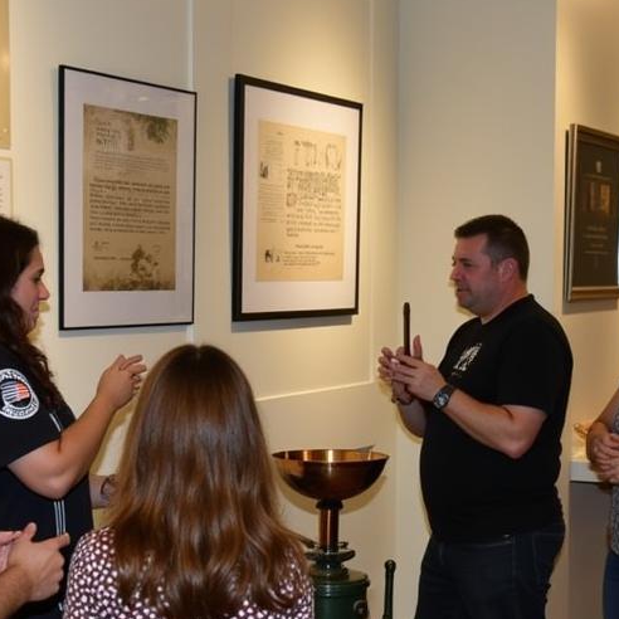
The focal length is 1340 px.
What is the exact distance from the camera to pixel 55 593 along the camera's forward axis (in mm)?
2196

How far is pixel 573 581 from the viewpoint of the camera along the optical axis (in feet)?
16.4

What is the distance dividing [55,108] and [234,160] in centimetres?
81

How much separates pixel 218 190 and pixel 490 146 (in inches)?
51.6

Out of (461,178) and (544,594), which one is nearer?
(544,594)

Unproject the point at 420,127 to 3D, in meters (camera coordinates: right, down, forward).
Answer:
(0.40, -0.64, 4.85)

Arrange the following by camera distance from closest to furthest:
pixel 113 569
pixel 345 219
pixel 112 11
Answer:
pixel 113 569 < pixel 112 11 < pixel 345 219

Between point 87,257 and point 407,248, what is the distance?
1874mm

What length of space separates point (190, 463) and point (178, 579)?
162 millimetres

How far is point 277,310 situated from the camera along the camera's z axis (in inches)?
159

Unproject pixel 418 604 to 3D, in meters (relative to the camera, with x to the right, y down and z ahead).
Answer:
(0.32, 0.86, 3.86)

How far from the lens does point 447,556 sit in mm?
3696

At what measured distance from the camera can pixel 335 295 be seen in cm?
439

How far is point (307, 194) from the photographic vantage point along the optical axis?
13.8 ft

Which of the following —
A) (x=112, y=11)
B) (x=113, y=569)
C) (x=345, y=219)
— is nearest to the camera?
(x=113, y=569)

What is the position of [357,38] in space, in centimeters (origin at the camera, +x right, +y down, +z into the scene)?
(16, -90, 457)

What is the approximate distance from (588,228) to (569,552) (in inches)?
47.7

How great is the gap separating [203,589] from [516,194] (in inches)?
122

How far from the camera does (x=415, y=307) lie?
15.9ft

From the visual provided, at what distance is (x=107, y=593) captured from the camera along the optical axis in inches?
73.2

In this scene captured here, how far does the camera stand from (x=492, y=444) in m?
3.48

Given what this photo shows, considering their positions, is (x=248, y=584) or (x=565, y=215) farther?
(x=565, y=215)

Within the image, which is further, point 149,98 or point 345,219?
point 345,219
